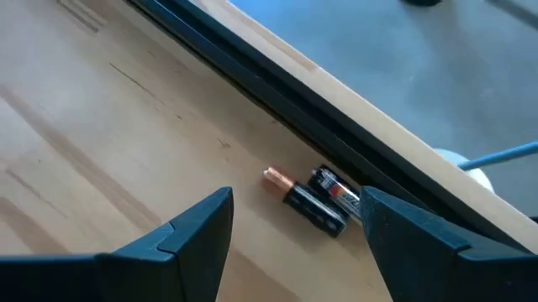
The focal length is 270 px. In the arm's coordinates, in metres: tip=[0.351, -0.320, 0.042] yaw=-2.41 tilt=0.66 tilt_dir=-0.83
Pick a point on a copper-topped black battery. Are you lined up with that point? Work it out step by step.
Copper-topped black battery: pixel (328, 217)
Where the gripper would land if lowered straight down: (295, 205)
Offset right in the picture ≈ 0.016 m
Offset up in the picture ≈ -0.006 m
Picture right, in the arm's axes = (cos(yaw), sin(yaw)) = (cos(-2.41), sin(-2.41)) = (-0.744, -0.668)
Picture up, in the arm's axes = (-sin(yaw), cos(yaw)) = (0.668, -0.744)
Move = offset right × picture right + offset up × picture up = 0.016 × (-0.744, -0.668) + (-0.006) × (0.668, -0.744) = (-0.016, -0.006) m
Goal = tip + move = (0.351, -0.320) + (-0.016, -0.006) = (0.335, -0.326) m
Length of the move = √((-0.016)² + (-0.006)²) = 0.017 m
Lined up (within 0.02 m)? 0.017 < 0.02, so yes
